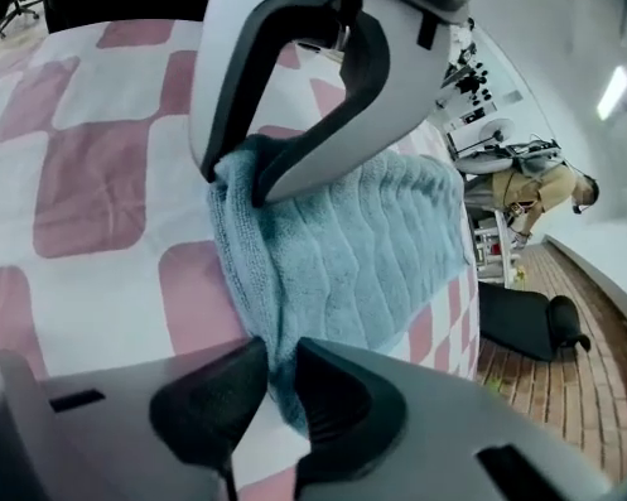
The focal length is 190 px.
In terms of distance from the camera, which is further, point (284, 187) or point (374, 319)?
point (374, 319)

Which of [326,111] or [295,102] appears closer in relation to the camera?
[295,102]

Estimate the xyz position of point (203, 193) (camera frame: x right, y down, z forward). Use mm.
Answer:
(-54, -29, 84)

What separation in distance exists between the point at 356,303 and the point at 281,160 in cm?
11.0

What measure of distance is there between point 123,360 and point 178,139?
0.113 metres

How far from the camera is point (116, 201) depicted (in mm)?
58

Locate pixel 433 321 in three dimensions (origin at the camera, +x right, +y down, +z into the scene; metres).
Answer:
(0.165, 0.095, 0.236)

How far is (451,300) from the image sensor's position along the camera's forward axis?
290 mm

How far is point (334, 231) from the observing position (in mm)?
133

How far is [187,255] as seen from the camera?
7.7 centimetres

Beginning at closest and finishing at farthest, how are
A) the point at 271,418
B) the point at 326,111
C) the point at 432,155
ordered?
the point at 271,418, the point at 326,111, the point at 432,155

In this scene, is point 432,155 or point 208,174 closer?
point 208,174

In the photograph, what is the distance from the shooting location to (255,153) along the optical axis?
71 mm

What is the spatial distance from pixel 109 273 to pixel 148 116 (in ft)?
0.273

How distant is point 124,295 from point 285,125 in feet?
0.457

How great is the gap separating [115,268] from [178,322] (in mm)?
38

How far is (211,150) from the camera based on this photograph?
57 mm

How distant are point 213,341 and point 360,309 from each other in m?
0.100

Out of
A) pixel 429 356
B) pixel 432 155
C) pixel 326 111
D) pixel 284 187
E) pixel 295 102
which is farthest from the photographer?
pixel 432 155

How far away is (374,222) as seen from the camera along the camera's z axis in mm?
153

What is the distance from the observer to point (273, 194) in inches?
2.68

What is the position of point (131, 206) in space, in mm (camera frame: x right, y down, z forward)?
(-82, -20, 63)

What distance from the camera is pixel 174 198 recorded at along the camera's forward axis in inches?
2.95
